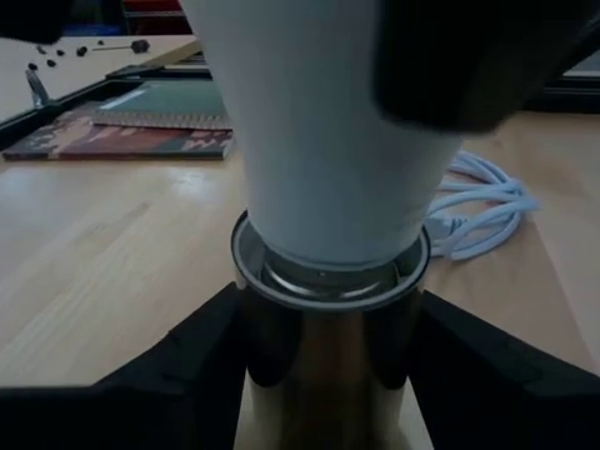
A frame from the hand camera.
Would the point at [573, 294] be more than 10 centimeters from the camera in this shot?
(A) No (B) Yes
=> B
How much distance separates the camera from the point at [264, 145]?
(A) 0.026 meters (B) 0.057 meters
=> B
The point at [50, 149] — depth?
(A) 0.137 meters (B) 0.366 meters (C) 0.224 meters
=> B
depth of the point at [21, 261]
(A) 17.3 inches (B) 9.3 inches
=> B
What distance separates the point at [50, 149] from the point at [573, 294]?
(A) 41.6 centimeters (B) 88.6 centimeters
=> A
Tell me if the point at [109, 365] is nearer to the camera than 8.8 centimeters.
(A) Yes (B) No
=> B
